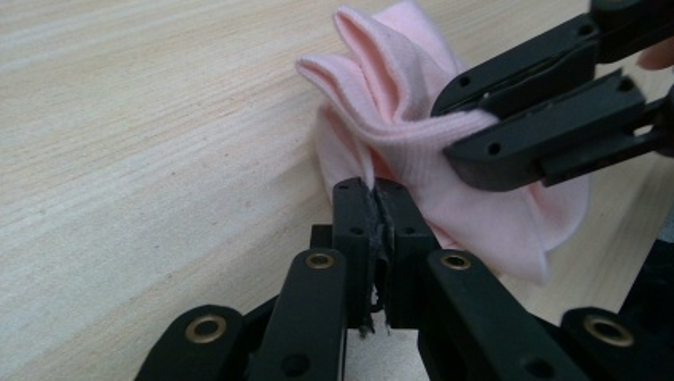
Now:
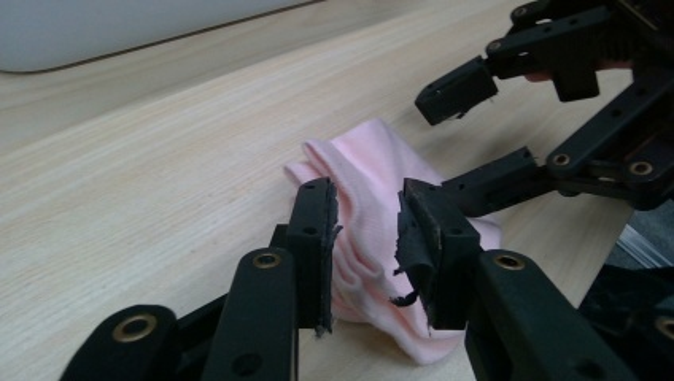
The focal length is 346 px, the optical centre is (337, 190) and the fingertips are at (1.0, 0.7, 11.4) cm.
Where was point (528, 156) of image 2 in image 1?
[629, 88]
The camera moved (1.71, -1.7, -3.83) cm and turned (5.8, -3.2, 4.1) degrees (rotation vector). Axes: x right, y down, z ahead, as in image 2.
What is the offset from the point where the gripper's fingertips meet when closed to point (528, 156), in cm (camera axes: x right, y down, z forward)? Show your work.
Match in image 1: (629, 88)
Lens distortion: small
With the camera's turn undone = (629, 88) rotated by (-5.8, 3.2, -4.1) degrees = (648, 100)
Disparity in x = 648 - 528 = 120 px
Pixels from centre = 648 - 337 = 311 px
Depth = (focal length * move right - pixels from centre * move ahead) / disparity = (346 * 1.71 - 311 * (-3.83)) / 120 = (591.66 - (-1191.13)) / 120 = 1782.79 / 120 = 14.9 cm
Right of the camera = (x - centre x) * depth / focal length = (528 - 337) * 14.9 / 346 = 8.2 cm
Down from the camera = (y - centre y) * depth / focal length = (156 - 190) * 14.9 / 346 = -1.5 cm
Offset = (right, down, depth) - fingertips = (8.2, -1.5, 14.9) - (1.0, 0.7, 11.4) = (7.2, -2.2, 3.5) cm
If I closed now, would that point be between the fingertips? no
